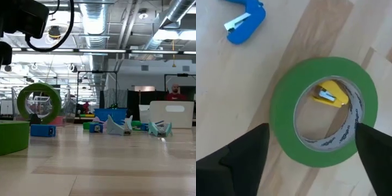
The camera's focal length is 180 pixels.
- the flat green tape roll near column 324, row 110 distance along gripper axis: 93 millimeters
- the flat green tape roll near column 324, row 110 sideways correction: right: 22 millimeters
